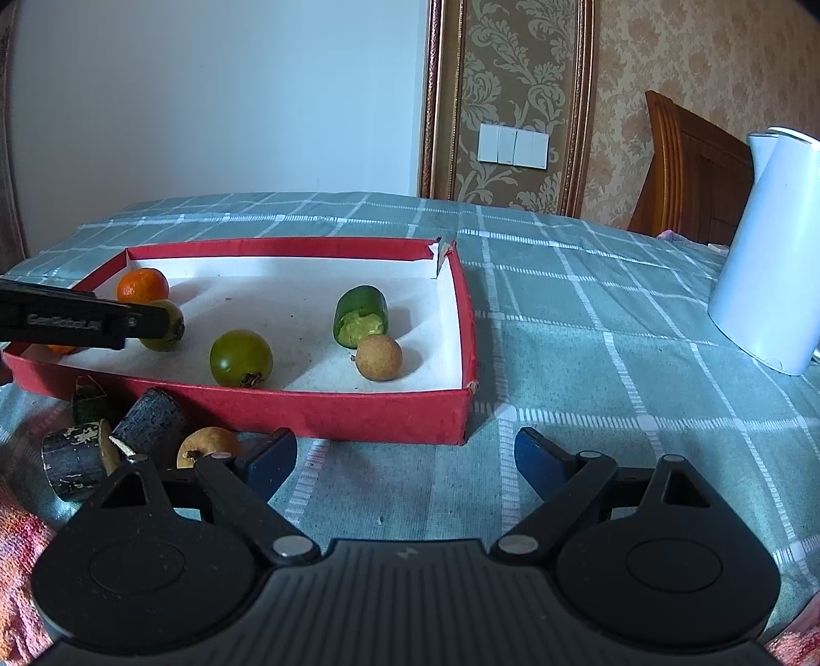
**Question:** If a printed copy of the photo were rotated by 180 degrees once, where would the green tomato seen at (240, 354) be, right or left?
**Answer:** Right.

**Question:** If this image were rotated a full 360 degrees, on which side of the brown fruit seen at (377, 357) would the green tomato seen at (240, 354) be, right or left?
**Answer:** Left.

